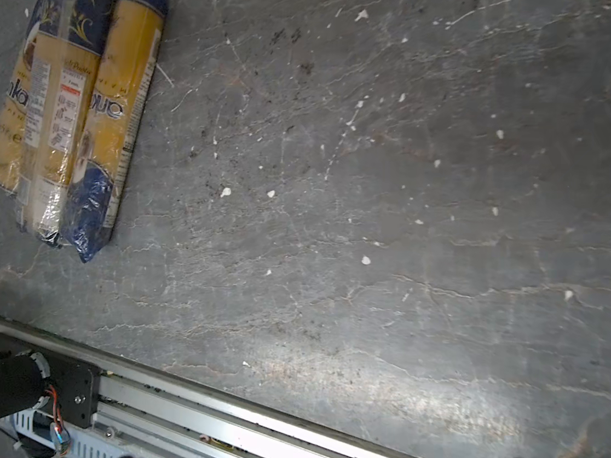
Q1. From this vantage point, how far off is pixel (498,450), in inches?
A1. 10.8 inches

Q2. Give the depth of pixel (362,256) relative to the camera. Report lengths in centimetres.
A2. 32.7 centimetres

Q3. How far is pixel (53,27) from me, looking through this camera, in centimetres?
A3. 42.7 centimetres

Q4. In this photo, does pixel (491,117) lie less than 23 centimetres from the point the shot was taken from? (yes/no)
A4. no

